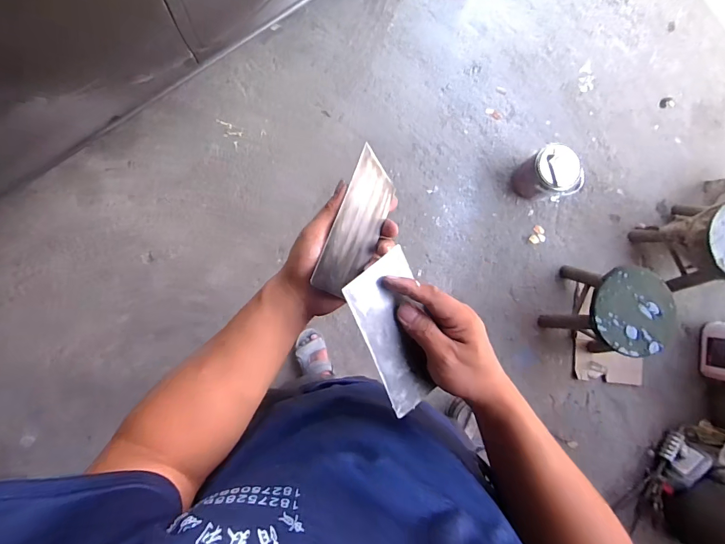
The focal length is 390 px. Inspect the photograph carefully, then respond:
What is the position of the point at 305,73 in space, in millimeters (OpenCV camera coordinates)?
(-210, -721, 1388)

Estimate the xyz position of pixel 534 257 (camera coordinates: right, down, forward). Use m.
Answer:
(0.629, -0.055, 1.454)

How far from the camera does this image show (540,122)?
4.880ft

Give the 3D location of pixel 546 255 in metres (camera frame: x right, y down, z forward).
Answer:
(0.679, -0.063, 1.463)

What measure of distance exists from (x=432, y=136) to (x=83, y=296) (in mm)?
1319

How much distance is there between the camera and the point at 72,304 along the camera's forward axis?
1.230 meters

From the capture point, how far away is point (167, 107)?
1.297 m

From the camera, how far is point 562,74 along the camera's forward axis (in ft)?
5.038

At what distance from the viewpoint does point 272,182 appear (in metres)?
1.365

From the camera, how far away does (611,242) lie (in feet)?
4.913

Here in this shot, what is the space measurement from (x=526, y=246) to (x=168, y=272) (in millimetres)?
1271

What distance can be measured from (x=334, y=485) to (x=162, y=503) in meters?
0.118

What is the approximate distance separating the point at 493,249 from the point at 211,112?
1.116 meters

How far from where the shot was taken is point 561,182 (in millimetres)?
1314

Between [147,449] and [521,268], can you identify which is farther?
[521,268]

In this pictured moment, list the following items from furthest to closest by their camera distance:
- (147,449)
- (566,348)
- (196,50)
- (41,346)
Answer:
(566,348) > (41,346) > (196,50) > (147,449)

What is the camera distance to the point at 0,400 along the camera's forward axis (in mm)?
1193

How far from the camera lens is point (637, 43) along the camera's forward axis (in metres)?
1.583

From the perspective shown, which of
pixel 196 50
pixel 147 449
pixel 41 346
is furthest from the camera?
pixel 41 346

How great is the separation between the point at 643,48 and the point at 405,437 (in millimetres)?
1953

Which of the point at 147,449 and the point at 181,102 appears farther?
the point at 181,102

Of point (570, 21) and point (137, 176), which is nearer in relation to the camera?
point (137, 176)

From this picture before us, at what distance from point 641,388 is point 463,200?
0.954 m
